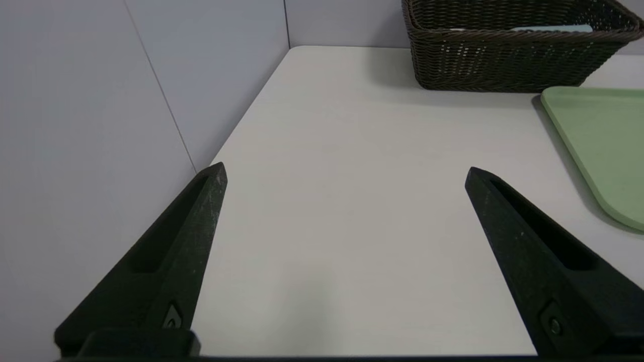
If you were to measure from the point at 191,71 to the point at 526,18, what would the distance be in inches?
21.63

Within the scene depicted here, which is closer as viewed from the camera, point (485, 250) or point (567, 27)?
point (485, 250)

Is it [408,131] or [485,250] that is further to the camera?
[408,131]

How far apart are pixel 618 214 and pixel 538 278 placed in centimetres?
31.2

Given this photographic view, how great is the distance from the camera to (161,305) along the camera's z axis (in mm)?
70

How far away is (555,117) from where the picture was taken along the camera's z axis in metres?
0.41

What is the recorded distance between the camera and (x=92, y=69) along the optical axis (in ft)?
0.80

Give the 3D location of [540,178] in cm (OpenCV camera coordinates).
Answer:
(24.2, -0.5, 35.5)

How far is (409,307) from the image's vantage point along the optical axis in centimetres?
25.8

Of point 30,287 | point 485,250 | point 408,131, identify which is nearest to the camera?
point 30,287

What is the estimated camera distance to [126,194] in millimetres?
293

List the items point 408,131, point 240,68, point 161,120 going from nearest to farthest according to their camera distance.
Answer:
point 161,120 → point 408,131 → point 240,68

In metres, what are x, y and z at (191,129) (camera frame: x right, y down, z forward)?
(-0.153, -0.063, 0.382)

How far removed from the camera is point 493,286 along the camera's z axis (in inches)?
10.51

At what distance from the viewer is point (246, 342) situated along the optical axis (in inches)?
9.67

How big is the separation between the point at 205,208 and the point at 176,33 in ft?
1.00

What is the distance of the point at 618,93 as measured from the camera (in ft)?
1.50

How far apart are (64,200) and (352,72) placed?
1.525 feet

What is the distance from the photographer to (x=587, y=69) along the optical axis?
0.44m

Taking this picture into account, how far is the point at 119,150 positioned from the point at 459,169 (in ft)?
1.14

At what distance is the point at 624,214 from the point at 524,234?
1.006ft

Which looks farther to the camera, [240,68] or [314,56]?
[314,56]

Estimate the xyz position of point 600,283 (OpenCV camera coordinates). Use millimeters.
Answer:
(61, 22, 70)
